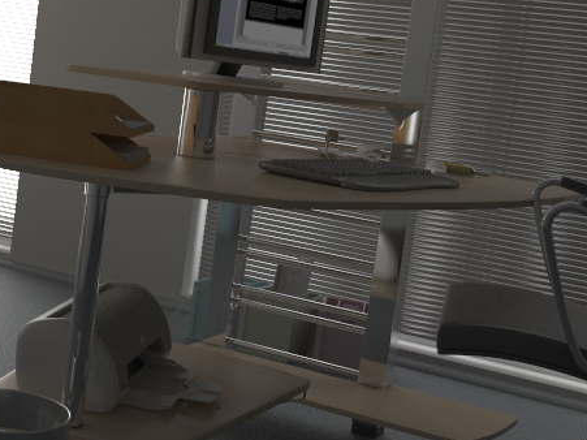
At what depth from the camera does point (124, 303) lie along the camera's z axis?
230 cm

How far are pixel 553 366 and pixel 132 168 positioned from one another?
79cm

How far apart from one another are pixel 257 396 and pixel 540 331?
594 millimetres

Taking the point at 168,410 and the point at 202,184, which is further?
the point at 168,410

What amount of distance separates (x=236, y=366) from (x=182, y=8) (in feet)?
2.62

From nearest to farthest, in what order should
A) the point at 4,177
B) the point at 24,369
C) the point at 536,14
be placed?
the point at 24,369, the point at 536,14, the point at 4,177

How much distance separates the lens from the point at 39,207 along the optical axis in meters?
4.53

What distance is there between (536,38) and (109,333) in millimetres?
2178

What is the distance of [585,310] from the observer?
2409 millimetres

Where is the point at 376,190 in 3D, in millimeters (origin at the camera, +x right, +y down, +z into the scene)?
(152, -55, 2174)

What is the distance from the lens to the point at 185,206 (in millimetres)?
4266

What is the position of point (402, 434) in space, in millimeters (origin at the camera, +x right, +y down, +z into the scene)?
(289, 576, 3204)

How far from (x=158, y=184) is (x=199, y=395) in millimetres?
558

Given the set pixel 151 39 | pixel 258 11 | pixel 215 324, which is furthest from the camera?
pixel 151 39

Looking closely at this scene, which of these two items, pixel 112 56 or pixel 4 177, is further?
pixel 4 177

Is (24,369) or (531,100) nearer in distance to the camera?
(24,369)

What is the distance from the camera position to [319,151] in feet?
9.66

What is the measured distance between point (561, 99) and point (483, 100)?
0.25m

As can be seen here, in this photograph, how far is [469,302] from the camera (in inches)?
88.3

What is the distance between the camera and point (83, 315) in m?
1.95

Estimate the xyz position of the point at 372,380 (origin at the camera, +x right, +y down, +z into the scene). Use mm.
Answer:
(204, 421, 3108)

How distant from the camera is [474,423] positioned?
2913 millimetres

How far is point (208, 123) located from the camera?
2.36 meters
